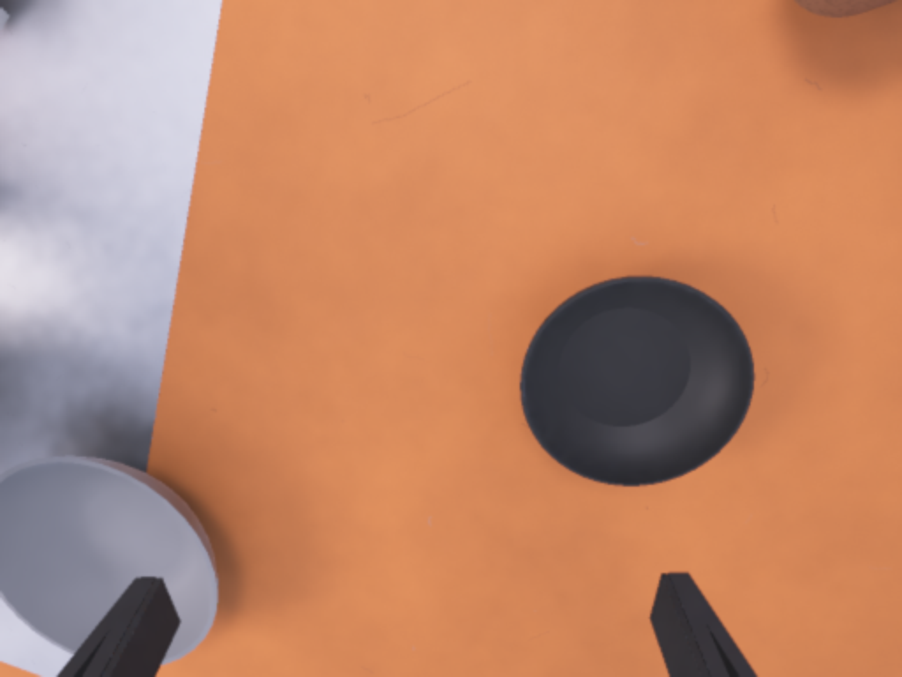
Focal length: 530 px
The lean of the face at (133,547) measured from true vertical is 90 deg.
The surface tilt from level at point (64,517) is 32 deg.
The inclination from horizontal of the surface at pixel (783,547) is 0 deg.
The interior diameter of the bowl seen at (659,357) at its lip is 9.6 cm.
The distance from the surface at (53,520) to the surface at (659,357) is 35.8 cm.
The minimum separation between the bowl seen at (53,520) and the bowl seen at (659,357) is 18.1 cm.
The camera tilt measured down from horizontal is 71 deg.
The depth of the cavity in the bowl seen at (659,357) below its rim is 2.3 cm.
